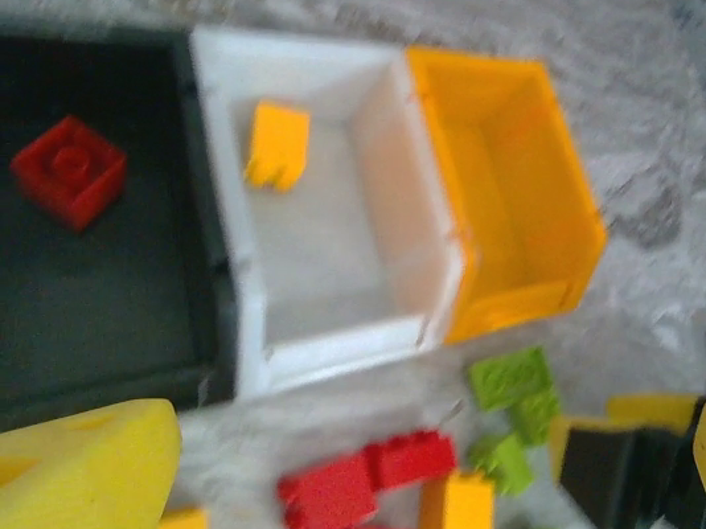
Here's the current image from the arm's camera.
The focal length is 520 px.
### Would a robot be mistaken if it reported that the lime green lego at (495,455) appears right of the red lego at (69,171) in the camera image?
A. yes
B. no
B. no

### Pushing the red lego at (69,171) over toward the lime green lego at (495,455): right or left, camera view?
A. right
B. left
A. right

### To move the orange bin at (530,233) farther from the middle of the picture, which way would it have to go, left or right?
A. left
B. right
B. right

